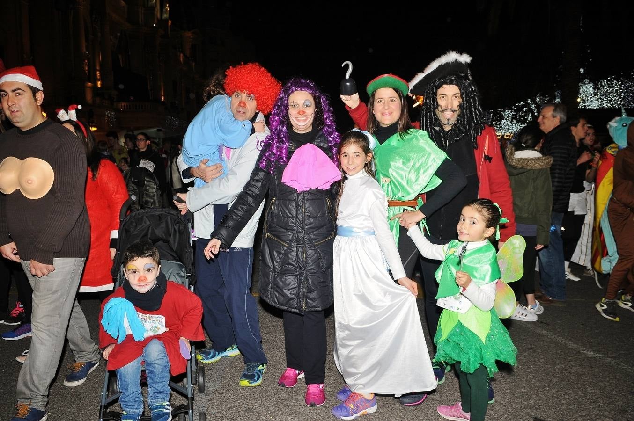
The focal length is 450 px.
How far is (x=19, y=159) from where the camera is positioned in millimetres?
3020

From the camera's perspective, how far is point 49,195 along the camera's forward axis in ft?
10.1

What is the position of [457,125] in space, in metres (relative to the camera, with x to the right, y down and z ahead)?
(1.06, -0.64, 3.37)

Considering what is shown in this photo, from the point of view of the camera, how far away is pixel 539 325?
16.1 feet

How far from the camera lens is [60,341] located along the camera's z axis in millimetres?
3205

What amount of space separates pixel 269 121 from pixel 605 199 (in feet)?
15.8

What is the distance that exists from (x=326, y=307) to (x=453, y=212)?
3.95ft

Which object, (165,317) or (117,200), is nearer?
(165,317)

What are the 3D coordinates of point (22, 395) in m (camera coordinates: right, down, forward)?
(-2.06, 1.30, 3.12)

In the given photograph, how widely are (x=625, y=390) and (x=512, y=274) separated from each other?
163 cm

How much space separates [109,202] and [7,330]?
6.74 feet

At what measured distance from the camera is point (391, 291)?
10.1 ft

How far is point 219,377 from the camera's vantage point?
3.78 metres

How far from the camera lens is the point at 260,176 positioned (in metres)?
3.34

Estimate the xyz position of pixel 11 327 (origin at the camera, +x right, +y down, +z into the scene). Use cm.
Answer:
(-328, 126, 478)

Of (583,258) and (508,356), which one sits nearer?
(508,356)

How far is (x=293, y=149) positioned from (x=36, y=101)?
1.84m

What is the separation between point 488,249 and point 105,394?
2.60 meters

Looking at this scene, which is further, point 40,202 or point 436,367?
point 436,367

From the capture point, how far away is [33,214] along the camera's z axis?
3059 millimetres

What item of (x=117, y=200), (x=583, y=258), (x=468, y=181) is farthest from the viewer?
(x=583, y=258)

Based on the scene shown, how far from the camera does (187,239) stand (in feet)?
11.6

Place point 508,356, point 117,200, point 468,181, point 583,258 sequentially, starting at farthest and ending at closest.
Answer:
1. point 583,258
2. point 117,200
3. point 468,181
4. point 508,356
